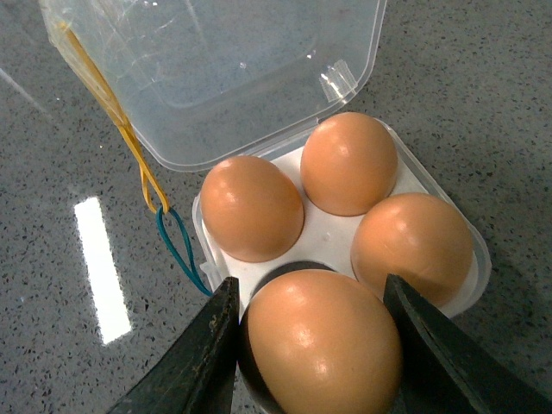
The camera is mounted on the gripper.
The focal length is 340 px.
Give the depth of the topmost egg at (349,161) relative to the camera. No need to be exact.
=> 5 in.
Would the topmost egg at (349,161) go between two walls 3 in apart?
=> yes
